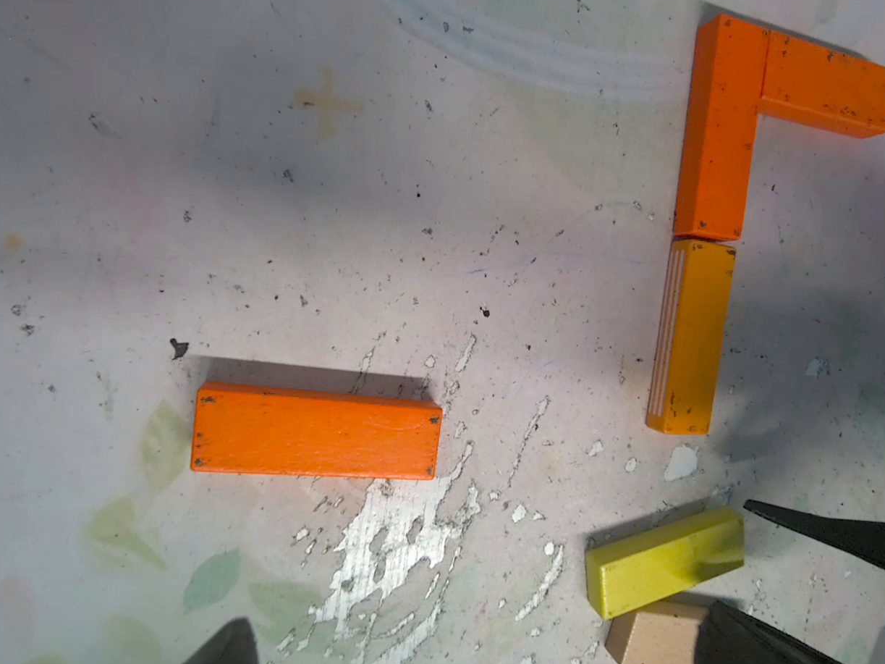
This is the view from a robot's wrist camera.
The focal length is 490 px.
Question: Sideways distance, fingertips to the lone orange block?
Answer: left: 5.9 cm

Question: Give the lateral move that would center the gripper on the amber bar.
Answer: right: 10.5 cm

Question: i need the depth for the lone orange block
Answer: 18.3 cm

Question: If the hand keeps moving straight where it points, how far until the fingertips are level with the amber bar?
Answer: 14.8 cm

